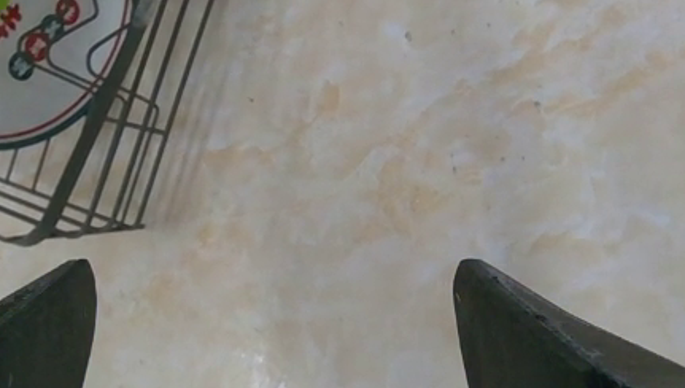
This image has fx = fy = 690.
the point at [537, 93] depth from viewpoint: 0.36m
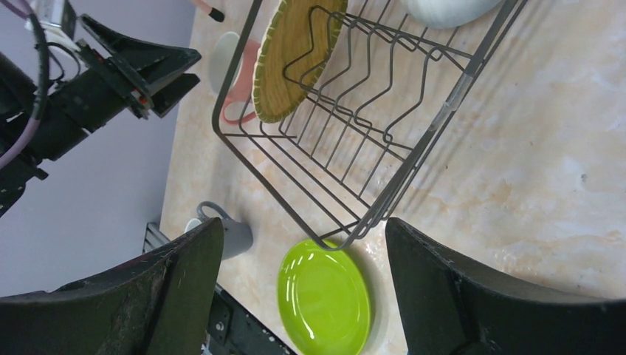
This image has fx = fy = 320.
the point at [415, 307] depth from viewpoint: 0.11m
